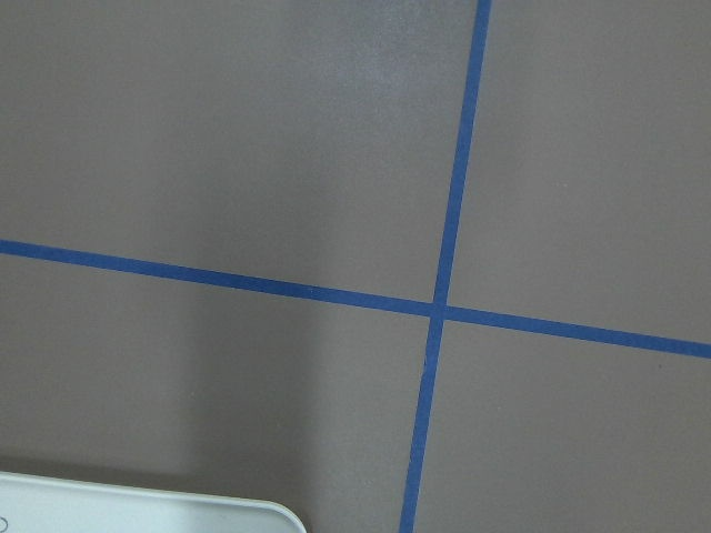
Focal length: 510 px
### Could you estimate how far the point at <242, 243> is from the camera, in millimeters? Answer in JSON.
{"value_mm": 371}

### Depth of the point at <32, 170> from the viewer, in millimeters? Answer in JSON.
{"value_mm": 372}

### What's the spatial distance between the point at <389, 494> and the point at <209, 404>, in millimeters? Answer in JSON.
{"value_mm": 145}

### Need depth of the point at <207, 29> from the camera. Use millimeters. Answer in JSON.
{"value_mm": 374}

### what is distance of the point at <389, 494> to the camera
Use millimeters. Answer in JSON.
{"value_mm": 368}

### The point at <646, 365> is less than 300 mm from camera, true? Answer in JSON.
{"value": false}

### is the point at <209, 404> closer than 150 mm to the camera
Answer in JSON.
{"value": false}

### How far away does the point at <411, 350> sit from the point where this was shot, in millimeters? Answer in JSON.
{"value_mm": 370}

